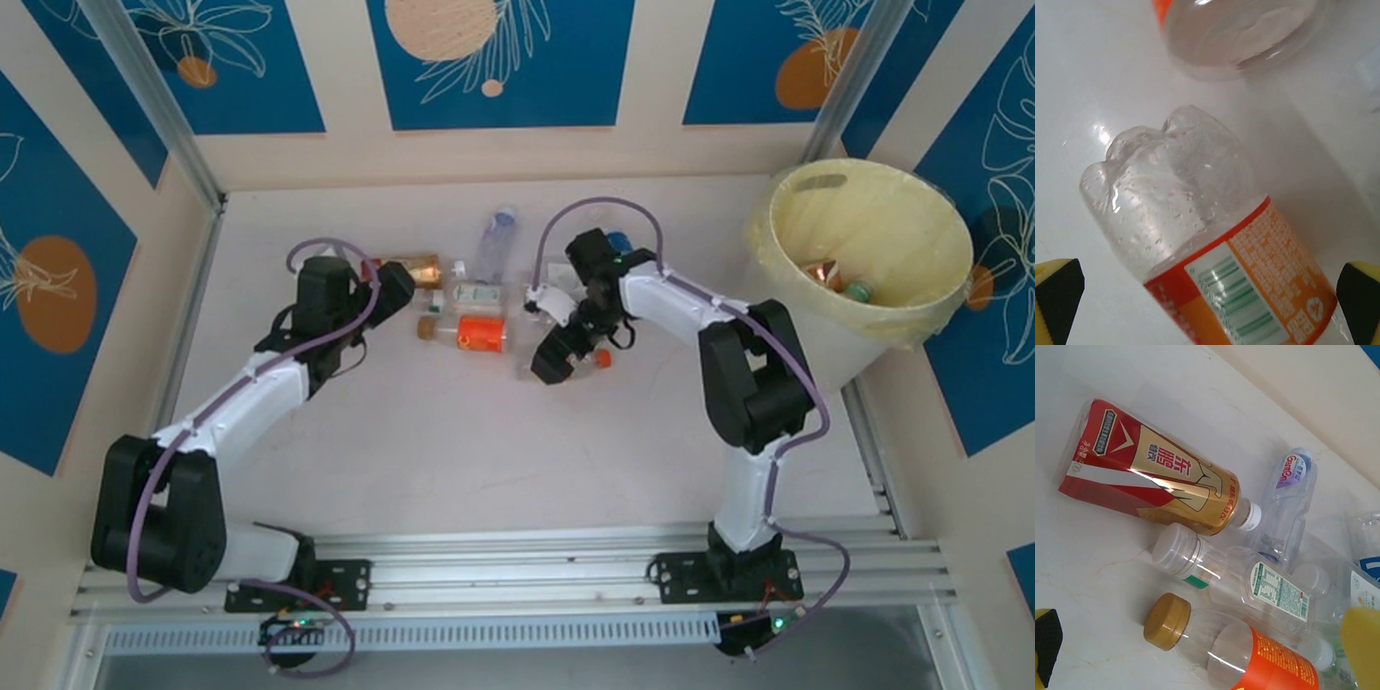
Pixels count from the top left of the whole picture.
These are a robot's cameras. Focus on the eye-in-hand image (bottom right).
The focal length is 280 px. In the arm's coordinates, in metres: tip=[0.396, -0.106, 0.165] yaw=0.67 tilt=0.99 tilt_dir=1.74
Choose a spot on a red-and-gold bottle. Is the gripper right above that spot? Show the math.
Red-and-gold bottle: at (1151, 478)
Going straight down, the gripper lands at: (1081, 627)
Error right in the picture: about 0.019 m
Error up in the picture: about 0.098 m
Picture right, in the arm's axes = (cos(yaw), sin(yaw)) = (cos(0.67), sin(0.67)) = (0.784, 0.621)
Picture up, in the arm's axes = (-sin(yaw), cos(yaw)) = (-0.621, 0.784)
Move = error right * picture right + error up * picture up = 0.019 * (0.784, 0.621) + 0.098 * (-0.621, 0.784) = (-0.046, 0.089) m
Target = tip + move = (0.396, -0.106) + (-0.046, 0.089) = (0.350, -0.017) m
Distance to move = sqrt((-0.046)^2 + 0.089^2) = 0.100 m
Lined up (within 0.02 m)? 0.100 >= 0.02, so no
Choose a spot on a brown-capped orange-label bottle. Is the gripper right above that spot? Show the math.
Brown-capped orange-label bottle: at (1253, 660)
Going straight down, the gripper lands at: (1081, 627)
Error right in the picture: about 0.113 m
Error up in the picture: about -0.025 m
Picture right, in the arm's axes = (cos(yaw), sin(yaw)) = (cos(0.67), sin(0.67)) = (0.784, 0.621)
Picture up, in the arm's axes = (-sin(yaw), cos(yaw)) = (-0.621, 0.784)
Move = error right * picture right + error up * picture up = 0.113 * (0.784, 0.621) + (-0.025) * (-0.621, 0.784) = (0.104, 0.051) m
Target = tip + move = (0.396, -0.106) + (0.104, 0.051) = (0.500, -0.055) m
Distance to move = sqrt(0.104^2 + 0.051^2) = 0.116 m
Lined up (within 0.02 m)? 0.116 >= 0.02, so no
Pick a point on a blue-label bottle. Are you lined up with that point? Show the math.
Blue-label bottle: at (1291, 497)
Going straight down, the gripper lands at: (1081, 627)
Error right in the picture: about 0.196 m
Error up in the picture: about 0.134 m
Picture right, in the arm's axes = (cos(yaw), sin(yaw)) = (cos(0.67), sin(0.67)) = (0.784, 0.621)
Picture up, in the arm's axes = (-sin(yaw), cos(yaw)) = (-0.621, 0.784)
Move = error right * picture right + error up * picture up = 0.196 * (0.784, 0.621) + 0.134 * (-0.621, 0.784) = (0.070, 0.227) m
Target = tip + move = (0.396, -0.106) + (0.070, 0.227) = (0.466, 0.121) m
Distance to move = sqrt(0.070^2 + 0.227^2) = 0.238 m
Lined up (within 0.02 m)? 0.238 >= 0.02, so no
